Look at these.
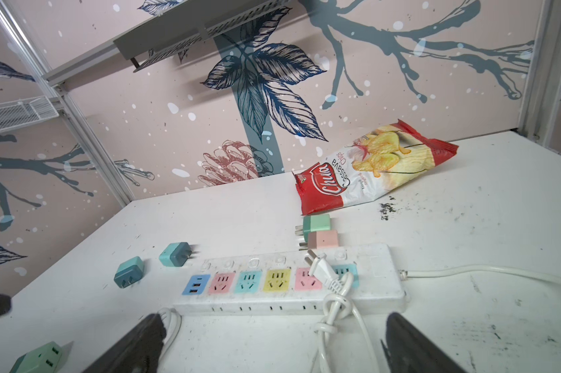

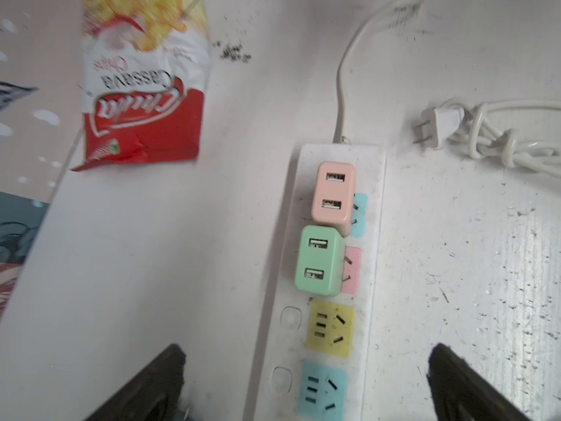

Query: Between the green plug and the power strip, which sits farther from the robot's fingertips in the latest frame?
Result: The power strip
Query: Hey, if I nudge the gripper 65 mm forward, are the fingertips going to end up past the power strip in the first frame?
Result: No
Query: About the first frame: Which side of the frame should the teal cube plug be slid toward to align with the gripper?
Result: Right
